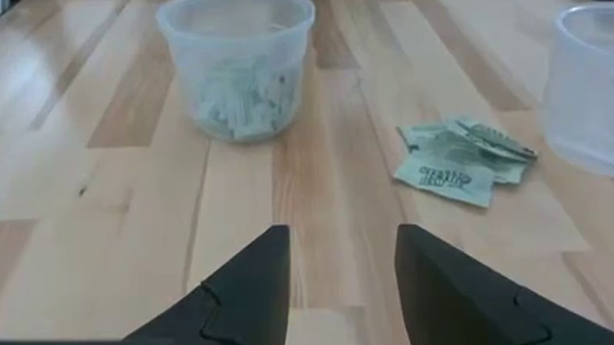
The point at column 602, row 261 and the point at column 275, row 327: which one is nearer to the camera? Use a full sentence.
Weighing the point at column 602, row 261 against the point at column 275, row 327 for camera distance, the nearer is the point at column 275, row 327.
How far is the point at column 106, row 24 from me, looking through this camera? Use a full sentence.
Along the camera's viewing axis, the point at column 106, row 24 is 0.548 m out.
The point at column 405, row 139 and the point at column 106, row 24: distance? Use a full sentence.
As the crow flies, the point at column 405, row 139 to the point at column 106, row 24 is 0.384 m.
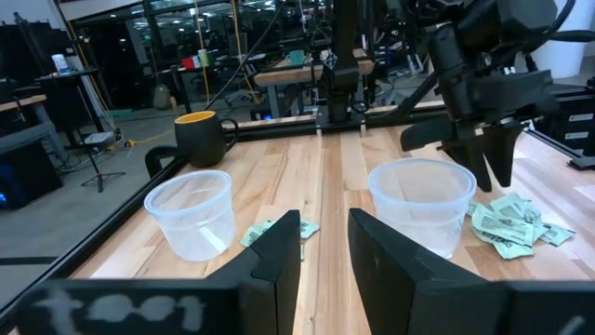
The point at column 54, row 133 and the point at column 128, row 44: which one is nearer to the camera? Use a full sentence.
Weighing the point at column 54, row 133 against the point at column 128, row 44 for camera distance, the nearer is the point at column 54, row 133.
How far is the point at column 152, row 72 from me, looking through this camera? Use a full sentence.
Along the camera's viewing axis, the point at column 152, row 72 is 4.799 m out.
The point at column 54, row 133 and the point at column 45, row 115: distance? Use a full sentence.
As the crow flies, the point at column 54, row 133 to the point at column 45, row 115 is 0.264 m.
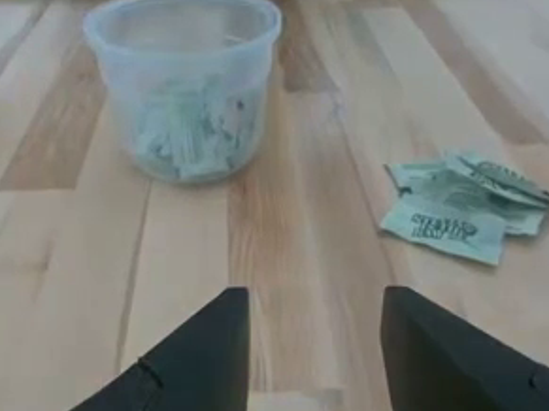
The point at column 515, row 19 and the point at column 431, row 119: which one is nearer to the camera? Use a full sentence.
Weighing the point at column 515, row 19 against the point at column 431, row 119 for camera distance, the nearer is the point at column 431, row 119.
How far is the point at column 134, row 221 from me, looking through this camera? Use a full sentence.
Along the camera's viewing axis, the point at column 134, row 221 is 0.325 m out.
The point at column 500, row 355 and the point at column 348, row 327: distance? Use a full sentence.
As the crow flies, the point at column 500, row 355 to the point at column 348, row 327 is 0.193 m.
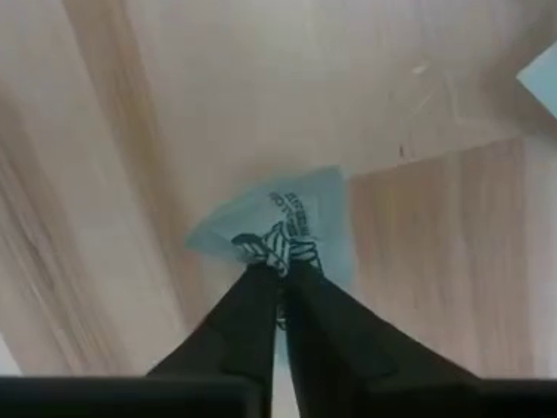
How far is the point at column 299, row 375 from me, looking through this camera? Use a full sentence.
Along the camera's viewing axis, the point at column 299, row 375 is 0.091 m out.
The point at column 516, row 205 and the point at column 354, row 229: distance? Use a full sentence.
As the crow flies, the point at column 516, row 205 to the point at column 354, row 229 is 0.031 m.
